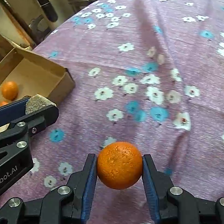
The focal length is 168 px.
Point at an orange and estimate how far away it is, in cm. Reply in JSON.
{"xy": [119, 165], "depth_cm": 10.6}
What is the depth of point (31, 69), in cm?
31.2
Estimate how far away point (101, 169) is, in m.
0.11
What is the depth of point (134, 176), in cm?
10.7
